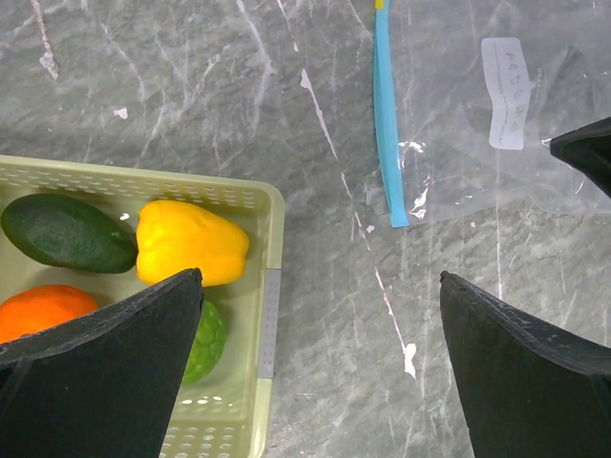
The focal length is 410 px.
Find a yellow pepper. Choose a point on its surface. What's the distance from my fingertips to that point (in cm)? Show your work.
Where the fingertips would meet: pixel (319, 280), depth ~ 14.9 cm
Yellow pepper: pixel (189, 239), depth ~ 31.4 cm
Forward = object depth - fingertip depth = 31.4 - 14.9 = 16.5 cm
Right of the fingertips ~ -10.6 cm
Down from the fingertips ~ -1.2 cm
Total distance = sqrt(forward**2 + right**2 + down**2) = sqrt(16.5**2 + (-10.6)**2 + (-1.2)**2) = 19.6 cm
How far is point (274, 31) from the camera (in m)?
0.42
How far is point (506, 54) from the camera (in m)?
0.41
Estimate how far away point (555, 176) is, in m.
0.46
